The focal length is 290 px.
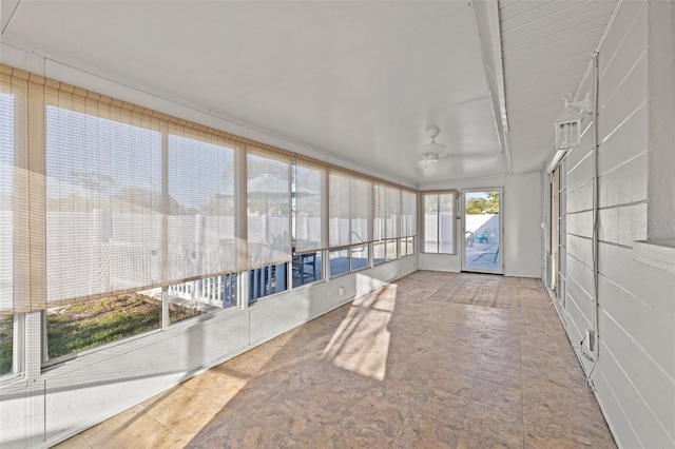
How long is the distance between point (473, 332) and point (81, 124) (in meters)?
4.09

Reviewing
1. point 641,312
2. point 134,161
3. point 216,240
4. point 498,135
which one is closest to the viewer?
point 641,312

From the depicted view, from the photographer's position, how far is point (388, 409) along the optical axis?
6.70ft

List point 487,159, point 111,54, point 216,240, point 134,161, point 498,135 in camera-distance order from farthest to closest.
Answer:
1. point 487,159
2. point 498,135
3. point 216,240
4. point 134,161
5. point 111,54

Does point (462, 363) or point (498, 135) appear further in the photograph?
point (498, 135)

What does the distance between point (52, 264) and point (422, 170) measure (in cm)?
554

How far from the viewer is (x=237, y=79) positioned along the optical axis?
2.06 metres

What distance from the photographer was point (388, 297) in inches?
199

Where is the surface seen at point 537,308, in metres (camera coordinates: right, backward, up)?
(3.01, -4.32, -1.26)

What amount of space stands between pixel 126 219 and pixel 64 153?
0.51 m

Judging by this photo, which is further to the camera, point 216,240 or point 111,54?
point 216,240

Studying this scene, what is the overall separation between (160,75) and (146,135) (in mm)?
445

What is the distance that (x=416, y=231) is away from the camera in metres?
7.59

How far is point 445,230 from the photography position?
24.6 ft

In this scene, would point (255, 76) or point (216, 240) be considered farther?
point (216, 240)

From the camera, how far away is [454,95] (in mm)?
2295

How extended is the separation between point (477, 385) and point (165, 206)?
114 inches

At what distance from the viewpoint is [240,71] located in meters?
1.94

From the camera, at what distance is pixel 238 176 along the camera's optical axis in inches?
112

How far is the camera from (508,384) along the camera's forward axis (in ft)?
7.68

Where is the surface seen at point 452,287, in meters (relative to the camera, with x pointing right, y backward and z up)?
(2.33, -5.77, -1.26)

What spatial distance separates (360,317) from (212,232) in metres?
2.36

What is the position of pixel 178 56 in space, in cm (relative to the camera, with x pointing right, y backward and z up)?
(-98, -176, 103)
